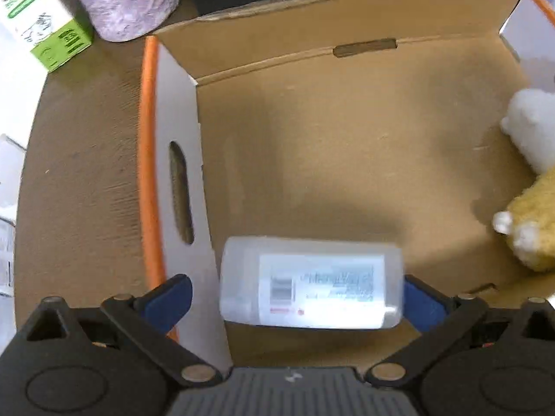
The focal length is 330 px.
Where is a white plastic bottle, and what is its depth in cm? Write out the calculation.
Position in the image: (281, 283)
Endpoints: (309, 327), (314, 240)
Apparent size = sqrt((314 - 309)^2 + (327 - 240)^2) = 87 px
Physical size: about 3.9 cm
Depth = focal length * physical size / apparent size = 330 * 3.9 / 87 = 14.8 cm
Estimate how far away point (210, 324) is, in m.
0.17
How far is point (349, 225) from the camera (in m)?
0.21
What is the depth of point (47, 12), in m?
0.23
